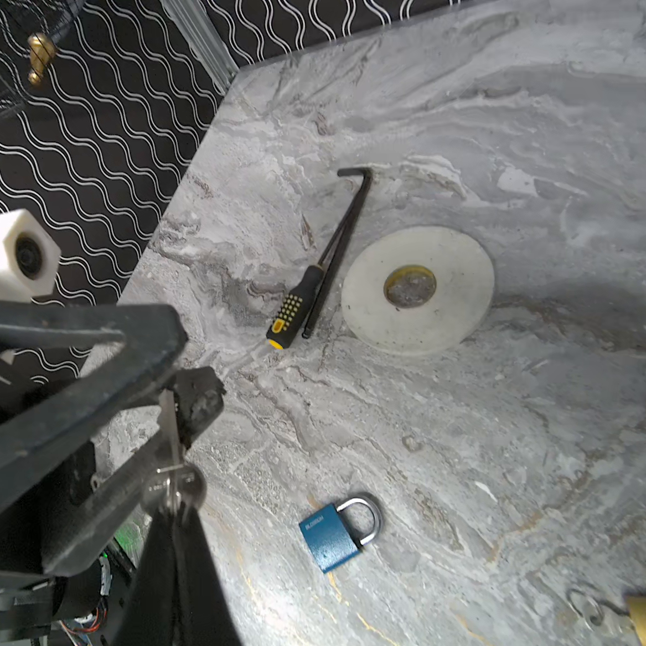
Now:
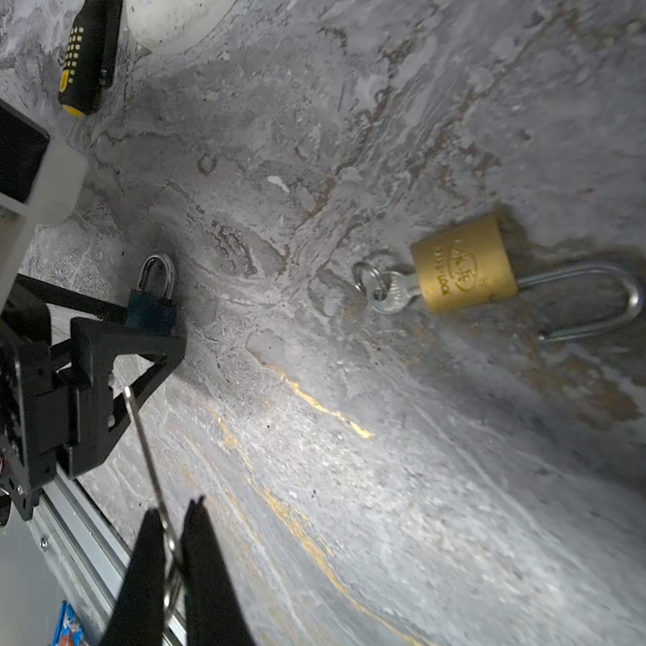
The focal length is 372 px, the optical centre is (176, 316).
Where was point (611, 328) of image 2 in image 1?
out of view
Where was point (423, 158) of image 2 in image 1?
[620, 532]
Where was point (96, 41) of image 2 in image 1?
[307, 308]
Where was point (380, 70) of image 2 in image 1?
[578, 457]
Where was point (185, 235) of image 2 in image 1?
[384, 487]
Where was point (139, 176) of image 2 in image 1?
[334, 419]
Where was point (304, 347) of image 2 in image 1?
[514, 632]
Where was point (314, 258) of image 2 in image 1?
[523, 562]
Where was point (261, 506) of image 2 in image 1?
out of view
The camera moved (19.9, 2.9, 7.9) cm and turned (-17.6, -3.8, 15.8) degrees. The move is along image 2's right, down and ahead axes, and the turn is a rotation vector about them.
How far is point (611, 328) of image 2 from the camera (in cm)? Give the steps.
Same point in image 1: out of view, so can't triangulate
Depth by eye ≈ 10.4 cm
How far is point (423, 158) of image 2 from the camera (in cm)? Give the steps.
Same point in image 1: (620, 532)
Lens distortion: small, but non-square pixels can throw off triangulation
Depth by eye ≈ 13.7 cm
